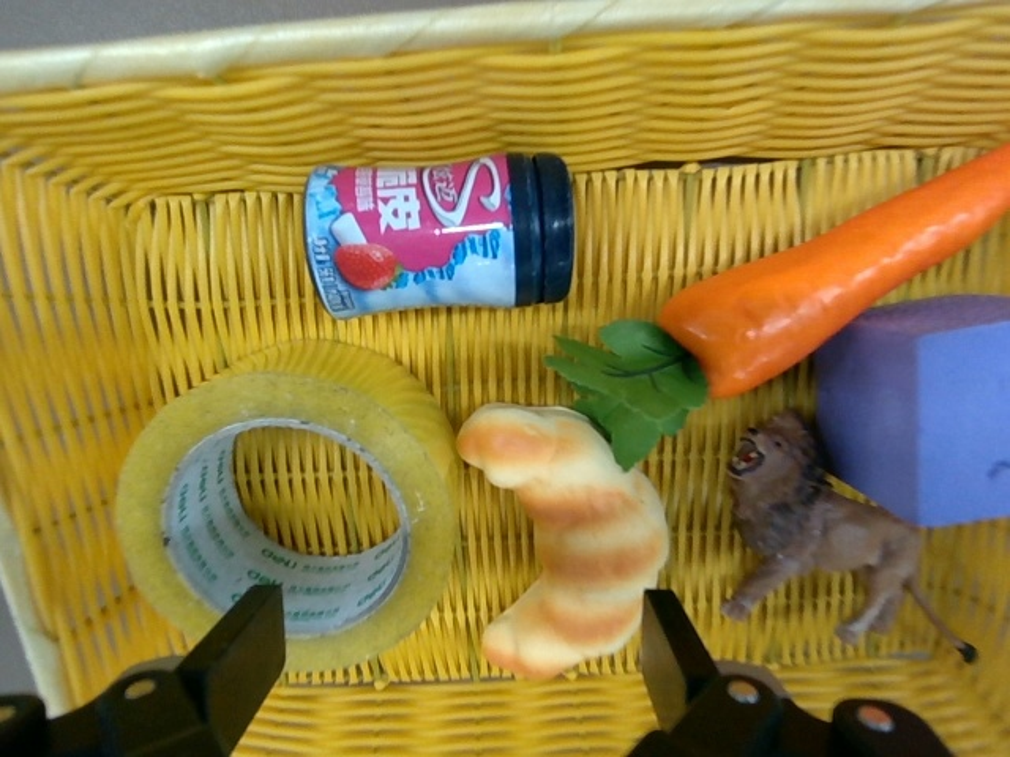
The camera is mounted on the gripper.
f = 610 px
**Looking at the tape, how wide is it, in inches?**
Around 4.3 inches

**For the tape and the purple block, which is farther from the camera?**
The tape

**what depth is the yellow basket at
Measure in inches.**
Around 7.5 inches

